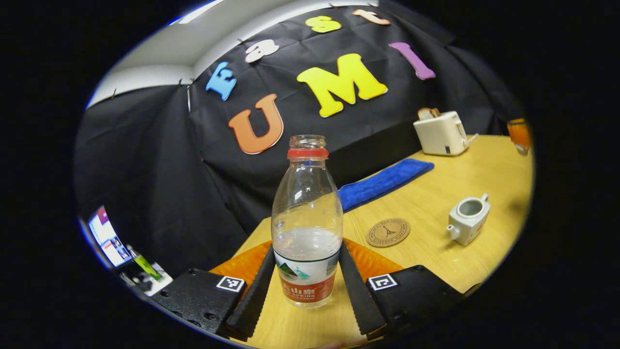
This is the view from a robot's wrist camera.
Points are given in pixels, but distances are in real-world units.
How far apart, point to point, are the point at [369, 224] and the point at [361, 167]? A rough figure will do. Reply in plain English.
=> Straight line: 35cm.
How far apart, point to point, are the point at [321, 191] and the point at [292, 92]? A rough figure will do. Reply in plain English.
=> Straight line: 66cm.
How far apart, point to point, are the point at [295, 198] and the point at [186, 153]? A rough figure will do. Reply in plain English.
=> Straight line: 85cm.
